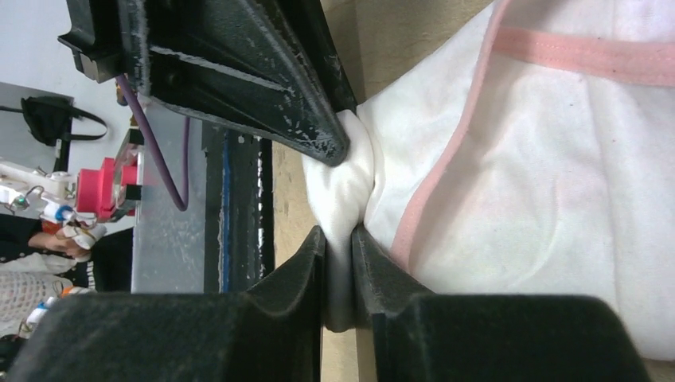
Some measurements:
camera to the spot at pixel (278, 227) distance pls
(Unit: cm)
I'd say 22.8 cm.
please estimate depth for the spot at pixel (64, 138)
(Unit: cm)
The spot at pixel (64, 138) sits about 229.2 cm away.
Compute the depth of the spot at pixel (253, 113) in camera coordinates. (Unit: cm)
Looks like 13.9 cm.
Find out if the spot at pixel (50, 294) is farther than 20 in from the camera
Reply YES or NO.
YES
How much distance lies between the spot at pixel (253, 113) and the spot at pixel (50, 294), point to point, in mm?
Around 1016 mm.
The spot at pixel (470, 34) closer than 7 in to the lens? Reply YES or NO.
YES
